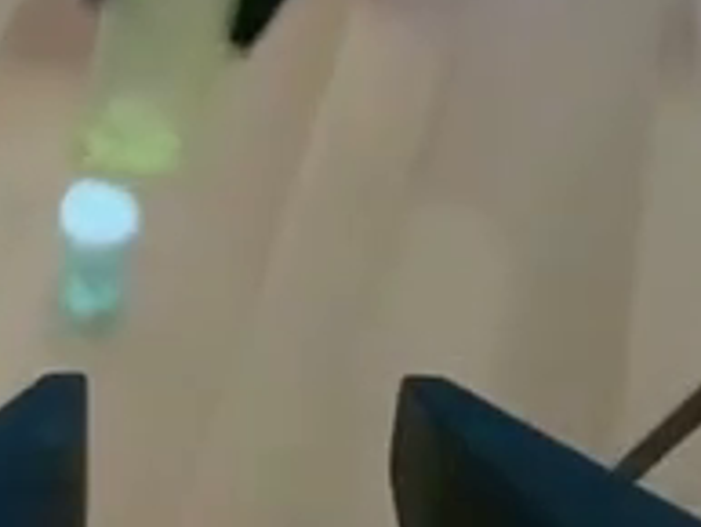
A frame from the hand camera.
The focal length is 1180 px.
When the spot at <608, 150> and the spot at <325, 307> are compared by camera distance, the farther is the spot at <608, 150>.
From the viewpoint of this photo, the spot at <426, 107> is 21.0 inches away.
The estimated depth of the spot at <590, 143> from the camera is 21.4 inches.
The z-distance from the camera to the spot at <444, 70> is 21.6 inches.
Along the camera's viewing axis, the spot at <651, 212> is 20.9 inches out.
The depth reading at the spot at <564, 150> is 21.2 inches.
